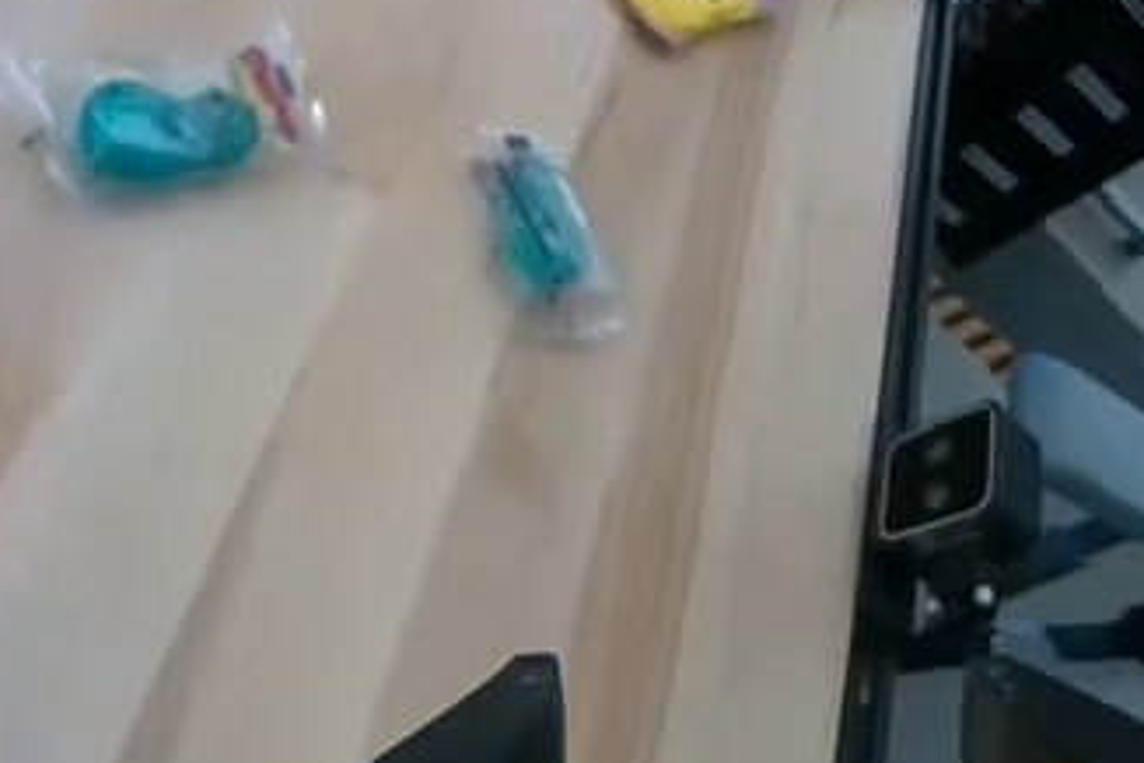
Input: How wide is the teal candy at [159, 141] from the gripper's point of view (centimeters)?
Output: 2.2
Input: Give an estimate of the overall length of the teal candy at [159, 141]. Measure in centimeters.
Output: 4.0
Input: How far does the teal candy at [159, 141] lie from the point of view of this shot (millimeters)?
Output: 261
